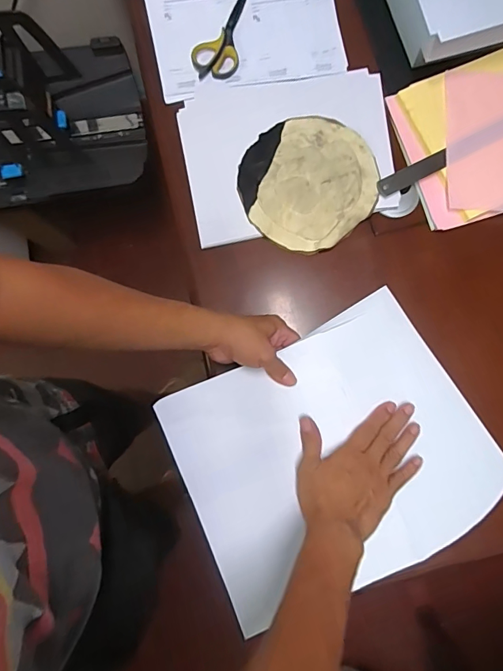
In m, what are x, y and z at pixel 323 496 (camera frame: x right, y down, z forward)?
(0.077, 0.166, 0.453)

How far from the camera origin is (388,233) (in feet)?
1.859

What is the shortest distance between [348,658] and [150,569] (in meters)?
1.119

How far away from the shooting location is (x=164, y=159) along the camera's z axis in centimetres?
60.9

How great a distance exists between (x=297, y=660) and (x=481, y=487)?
30.3cm

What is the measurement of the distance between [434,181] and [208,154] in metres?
0.317

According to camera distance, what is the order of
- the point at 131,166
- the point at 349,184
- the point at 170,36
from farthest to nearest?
the point at 131,166, the point at 170,36, the point at 349,184

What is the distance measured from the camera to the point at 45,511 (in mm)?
323

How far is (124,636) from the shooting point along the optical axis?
0.441m

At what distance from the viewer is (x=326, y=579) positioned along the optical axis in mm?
393

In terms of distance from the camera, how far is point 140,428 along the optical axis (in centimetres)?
103.0

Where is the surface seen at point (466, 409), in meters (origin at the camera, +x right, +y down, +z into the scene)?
(0.278, 0.093, 0.540)

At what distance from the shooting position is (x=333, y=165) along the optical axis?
560 millimetres

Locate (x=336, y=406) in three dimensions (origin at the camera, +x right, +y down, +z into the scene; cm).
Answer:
(10.5, 8.3, 51.6)

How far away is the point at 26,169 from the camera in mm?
1017

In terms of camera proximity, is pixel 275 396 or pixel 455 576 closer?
pixel 275 396

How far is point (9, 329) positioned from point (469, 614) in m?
1.359

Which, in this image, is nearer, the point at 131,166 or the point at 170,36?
the point at 170,36

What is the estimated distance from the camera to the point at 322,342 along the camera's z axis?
0.517 meters

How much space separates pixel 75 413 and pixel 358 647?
1203 millimetres

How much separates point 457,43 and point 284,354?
0.457 m

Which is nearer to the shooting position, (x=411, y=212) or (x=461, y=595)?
(x=411, y=212)

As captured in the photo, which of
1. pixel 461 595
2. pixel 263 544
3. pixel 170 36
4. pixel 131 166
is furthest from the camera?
pixel 461 595
